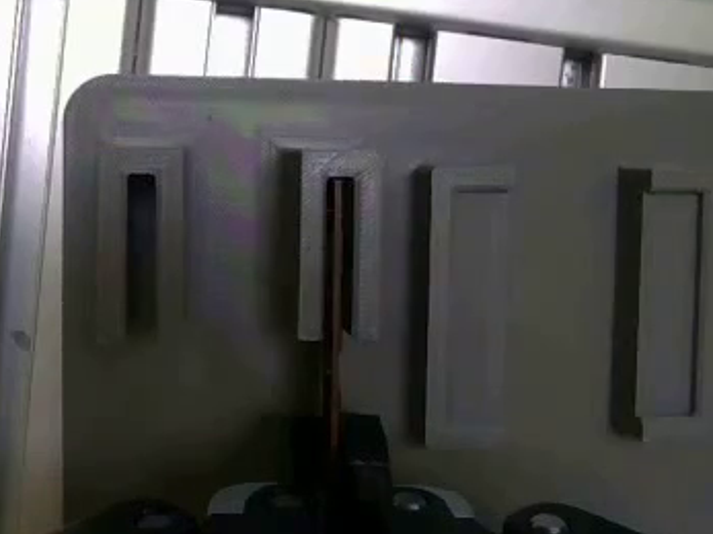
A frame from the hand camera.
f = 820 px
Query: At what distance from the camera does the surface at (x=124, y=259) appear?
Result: Approximately 0.159 m
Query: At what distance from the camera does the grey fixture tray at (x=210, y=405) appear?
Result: Approximately 0.170 m
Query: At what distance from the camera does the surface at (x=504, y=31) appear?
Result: Approximately 0.182 m
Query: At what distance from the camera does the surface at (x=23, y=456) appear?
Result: Approximately 0.170 m
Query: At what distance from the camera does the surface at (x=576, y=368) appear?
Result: Approximately 0.189 m
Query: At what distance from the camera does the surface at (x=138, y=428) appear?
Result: Approximately 0.168 m
